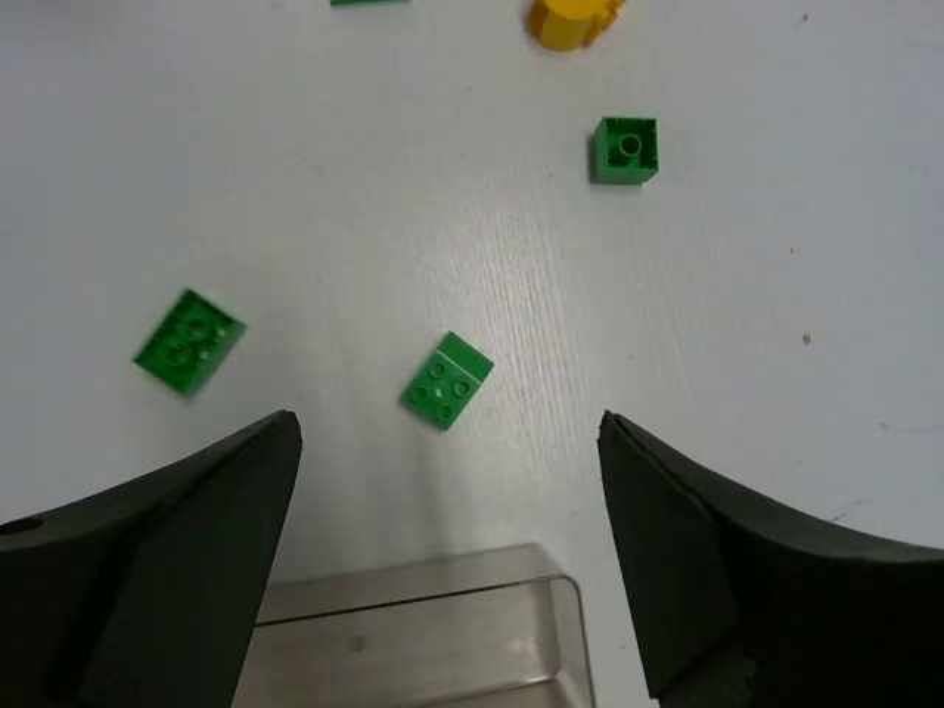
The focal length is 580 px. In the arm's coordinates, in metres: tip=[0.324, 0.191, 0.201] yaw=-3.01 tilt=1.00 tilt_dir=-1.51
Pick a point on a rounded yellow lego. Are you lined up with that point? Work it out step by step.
Rounded yellow lego: pixel (565, 25)
Spot straight below the gripper: (421, 426)
Offset right in the picture ≈ 0.075 m
Offset up in the picture ≈ 0.226 m
Picture right, in the arm's axes = (cos(yaw), sin(yaw)) = (cos(-3.01), sin(-3.01)) = (-0.991, -0.131)
Picture up, in the arm's axes = (-sin(yaw), cos(yaw)) = (0.131, -0.991)
Move = offset right × picture right + offset up × picture up = 0.075 × (-0.991, -0.131) + 0.226 × (0.131, -0.991) = (-0.045, -0.234) m
New position = tip + move = (0.324, 0.191) + (-0.045, -0.234) = (0.279, -0.043) m
Distance to move = √((-0.045)² + (-0.234)²) = 0.238 m
Lined up (within 0.02 m)? 0.238 ≥ 0.02, so no
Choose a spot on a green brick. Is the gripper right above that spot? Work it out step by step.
Green brick: pixel (624, 158)
Spot straight below the gripper: (421, 426)
Offset right in the picture ≈ 0.111 m
Offset up in the picture ≈ 0.153 m
Picture right, in the arm's axes = (cos(yaw), sin(yaw)) = (cos(-3.01), sin(-3.01)) = (-0.991, -0.131)
Picture up, in the arm's axes = (-sin(yaw), cos(yaw)) = (0.131, -0.991)
Move = offset right × picture right + offset up × picture up = 0.111 × (-0.991, -0.131) + 0.153 × (0.131, -0.991) = (-0.090, -0.166) m
New position = tip + move = (0.324, 0.191) + (-0.090, -0.166) = (0.234, 0.025) m
Distance to move = √((-0.090)² + (-0.166)²) = 0.189 m
Lined up (within 0.02 m)? 0.189 ≥ 0.02, so no
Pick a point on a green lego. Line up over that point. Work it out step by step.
Green lego: pixel (188, 345)
Spot straight below the gripper: (421, 426)
Offset right in the picture ≈ -0.123 m
Offset up in the picture ≈ 0.040 m
Picture right, in the arm's axes = (cos(yaw), sin(yaw)) = (cos(-3.01), sin(-3.01)) = (-0.991, -0.131)
Picture up, in the arm's axes = (-sin(yaw), cos(yaw)) = (0.131, -0.991)
Move = offset right × picture right + offset up × picture up = -0.123 × (-0.991, -0.131) + 0.040 × (0.131, -0.991) = (0.127, -0.024) m
New position = tip + move = (0.324, 0.191) + (0.127, -0.024) = (0.451, 0.167) m
Distance to move = √(0.127² + (-0.024)²) = 0.129 m
Lined up already (within 0.02 m)? 0.129 ≥ 0.02, so no
